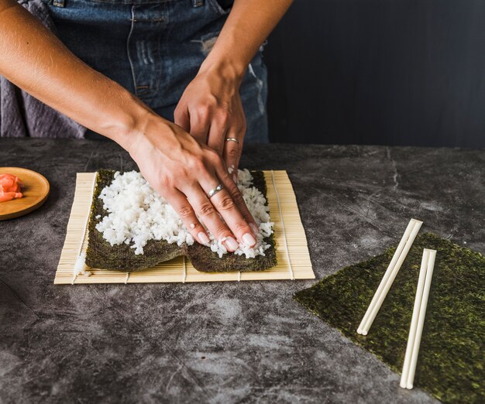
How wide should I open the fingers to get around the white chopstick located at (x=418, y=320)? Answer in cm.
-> 1.0 cm
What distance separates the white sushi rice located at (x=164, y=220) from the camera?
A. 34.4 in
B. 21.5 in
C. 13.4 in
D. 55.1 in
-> A
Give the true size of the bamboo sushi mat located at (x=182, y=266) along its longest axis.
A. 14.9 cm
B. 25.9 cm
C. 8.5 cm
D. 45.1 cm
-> B
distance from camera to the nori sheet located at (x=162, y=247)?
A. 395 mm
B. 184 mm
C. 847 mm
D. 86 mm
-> C
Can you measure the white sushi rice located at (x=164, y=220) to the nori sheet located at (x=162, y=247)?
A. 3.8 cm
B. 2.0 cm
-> A
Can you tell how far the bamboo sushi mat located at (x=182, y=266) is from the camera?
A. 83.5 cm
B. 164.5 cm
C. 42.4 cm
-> A
